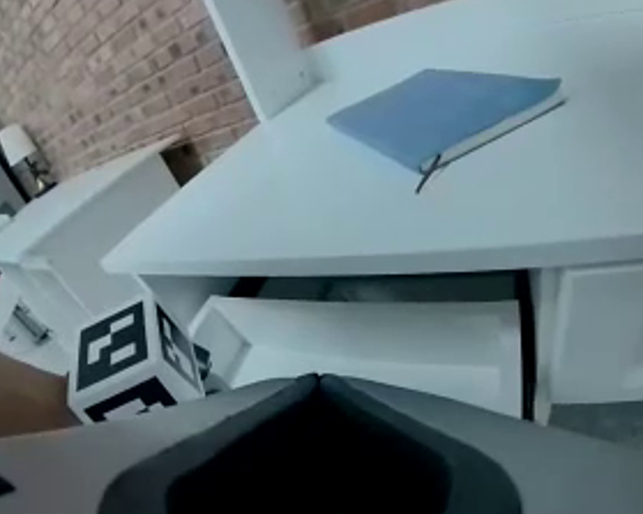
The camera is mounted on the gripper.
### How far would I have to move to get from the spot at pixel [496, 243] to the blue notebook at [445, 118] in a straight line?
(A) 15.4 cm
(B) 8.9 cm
A

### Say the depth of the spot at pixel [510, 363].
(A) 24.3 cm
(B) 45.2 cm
A

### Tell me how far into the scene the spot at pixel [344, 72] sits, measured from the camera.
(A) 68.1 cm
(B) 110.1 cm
A

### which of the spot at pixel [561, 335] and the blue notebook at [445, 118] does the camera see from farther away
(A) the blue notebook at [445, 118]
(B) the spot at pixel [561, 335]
A

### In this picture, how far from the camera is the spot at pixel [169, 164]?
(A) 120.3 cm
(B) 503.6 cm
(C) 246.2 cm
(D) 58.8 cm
A

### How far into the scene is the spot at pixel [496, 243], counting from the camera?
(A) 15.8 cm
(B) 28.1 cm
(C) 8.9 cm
A

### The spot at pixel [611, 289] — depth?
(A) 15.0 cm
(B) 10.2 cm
A

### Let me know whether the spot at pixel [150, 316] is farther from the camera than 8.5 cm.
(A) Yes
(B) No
A

